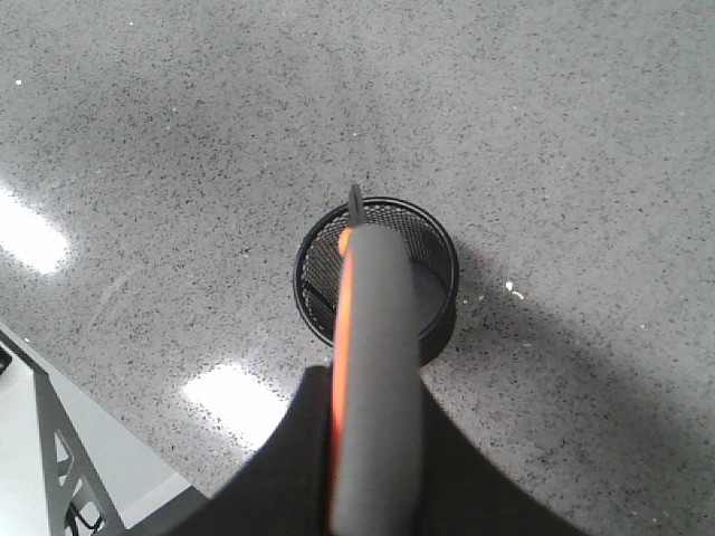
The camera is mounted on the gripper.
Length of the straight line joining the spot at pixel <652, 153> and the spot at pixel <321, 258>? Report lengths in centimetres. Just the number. 24.5
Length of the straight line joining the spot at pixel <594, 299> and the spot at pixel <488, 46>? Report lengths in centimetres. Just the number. 21.6
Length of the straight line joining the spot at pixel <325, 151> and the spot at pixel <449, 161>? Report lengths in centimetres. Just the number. 9.7
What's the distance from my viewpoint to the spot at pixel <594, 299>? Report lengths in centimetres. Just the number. 35.8
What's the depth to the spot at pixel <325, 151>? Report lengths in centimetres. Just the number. 42.9
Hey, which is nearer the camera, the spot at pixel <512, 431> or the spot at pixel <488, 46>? spot at pixel <512, 431>
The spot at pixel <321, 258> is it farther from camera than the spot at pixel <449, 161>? No.
